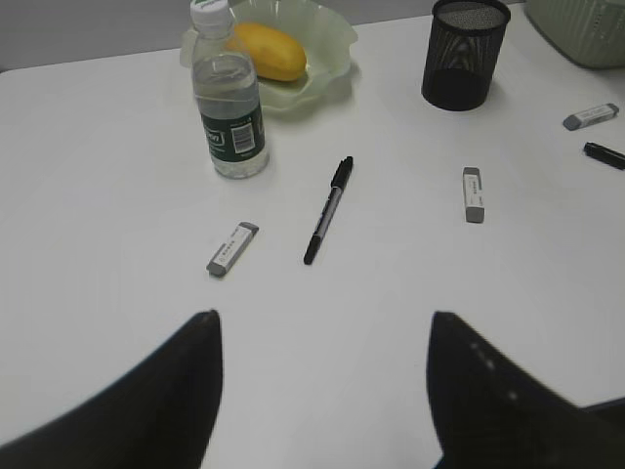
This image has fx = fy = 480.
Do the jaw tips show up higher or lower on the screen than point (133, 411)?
Higher.

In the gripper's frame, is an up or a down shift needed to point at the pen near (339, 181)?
Down.

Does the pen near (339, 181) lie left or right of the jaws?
Right.

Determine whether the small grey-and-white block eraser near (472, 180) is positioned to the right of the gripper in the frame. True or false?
True.

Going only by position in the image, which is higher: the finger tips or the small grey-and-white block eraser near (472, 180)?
The small grey-and-white block eraser near (472, 180).

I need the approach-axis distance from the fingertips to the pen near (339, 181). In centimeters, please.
35.9 cm.

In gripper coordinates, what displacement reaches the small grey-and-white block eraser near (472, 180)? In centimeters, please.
15.1 cm to the right / 6.3 cm down / 35.2 cm forward.

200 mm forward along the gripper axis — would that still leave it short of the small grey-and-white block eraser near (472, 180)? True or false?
True.

